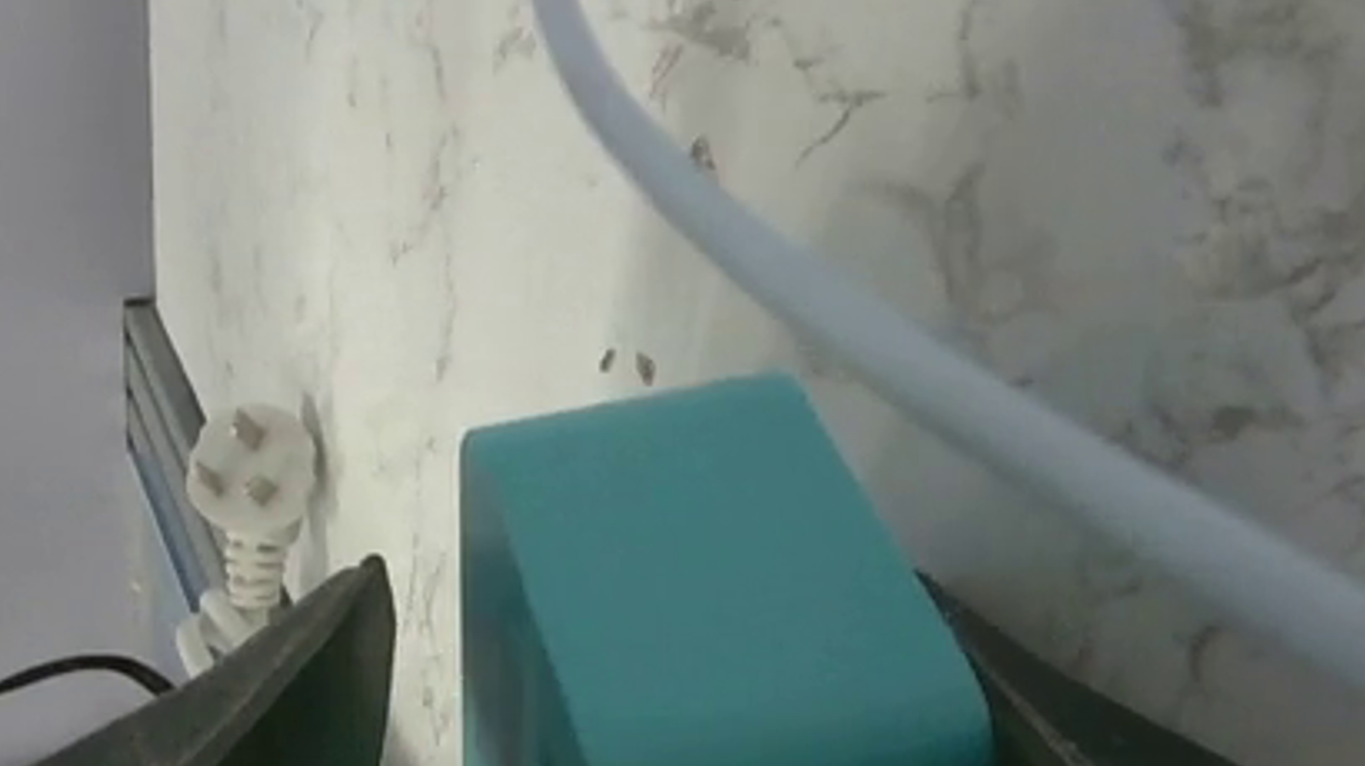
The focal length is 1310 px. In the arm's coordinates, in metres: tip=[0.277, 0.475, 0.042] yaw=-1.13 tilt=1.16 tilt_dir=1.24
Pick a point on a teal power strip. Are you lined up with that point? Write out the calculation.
Teal power strip: at (730, 737)
Spot straight below the gripper: (630, 597)
Error right in the picture ≈ 0.042 m
Error up in the picture ≈ 0.001 m
Picture right, in the arm's axes = (cos(yaw), sin(yaw)) = (cos(-1.13), sin(-1.13)) = (0.427, -0.904)
Picture up, in the arm's axes = (-sin(yaw), cos(yaw)) = (0.904, 0.427)
Move = error right × picture right + error up × picture up = 0.042 × (0.427, -0.904) + 0.001 × (0.904, 0.427) = (0.019, -0.038) m
New position = tip + move = (0.277, 0.475) + (0.019, -0.038) = (0.296, 0.437) m
Length of the move = √(0.019² + (-0.038)²) = 0.042 m
Lined up (within 0.02 m)? 0.042 ≥ 0.02, so no
